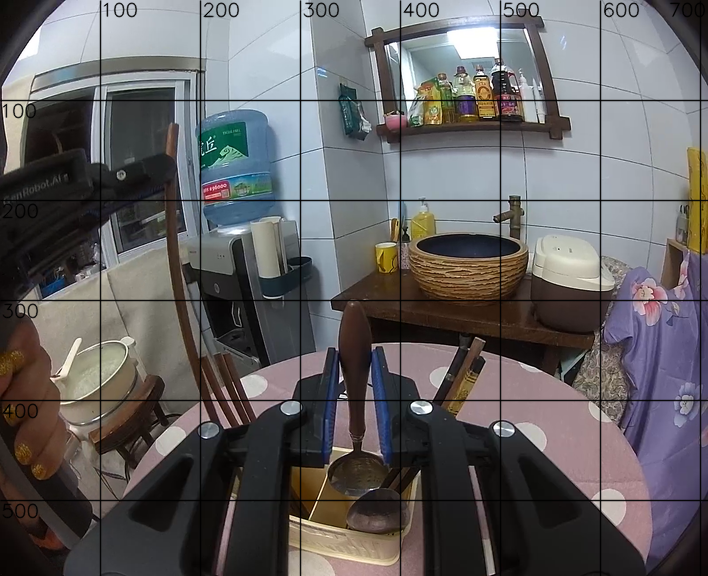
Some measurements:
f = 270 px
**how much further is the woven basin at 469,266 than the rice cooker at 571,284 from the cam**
187 mm.

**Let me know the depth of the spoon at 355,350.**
118 mm.

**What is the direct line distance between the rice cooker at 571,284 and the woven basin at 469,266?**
264 mm.

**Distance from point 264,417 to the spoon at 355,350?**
54 mm.

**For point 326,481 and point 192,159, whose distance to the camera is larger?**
Point 192,159.

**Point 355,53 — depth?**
817 mm.

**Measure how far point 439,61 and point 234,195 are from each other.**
954 mm.

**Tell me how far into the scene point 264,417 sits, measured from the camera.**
74 mm.

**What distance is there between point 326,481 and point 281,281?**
654 mm.

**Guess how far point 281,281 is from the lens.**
783 mm.

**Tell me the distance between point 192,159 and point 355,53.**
798 mm.

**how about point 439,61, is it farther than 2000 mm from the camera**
No.

